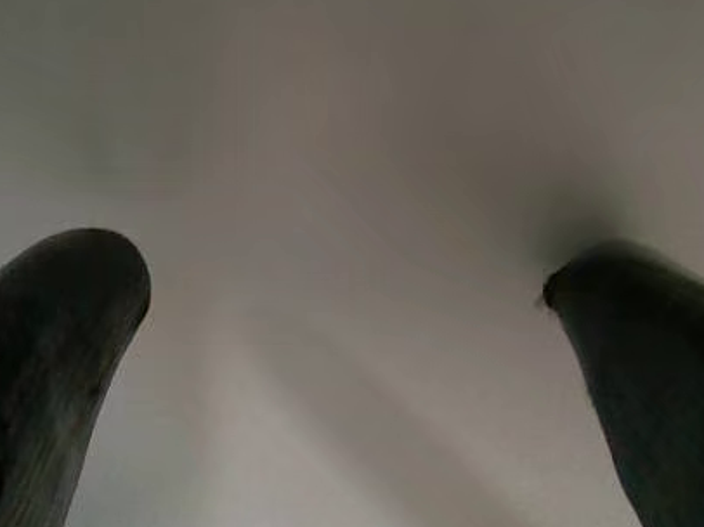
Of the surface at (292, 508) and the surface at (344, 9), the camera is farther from the surface at (292, 508).
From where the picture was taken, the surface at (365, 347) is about 11.7cm away.
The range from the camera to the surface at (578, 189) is 10.4cm.
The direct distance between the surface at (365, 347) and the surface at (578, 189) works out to 4.2cm.
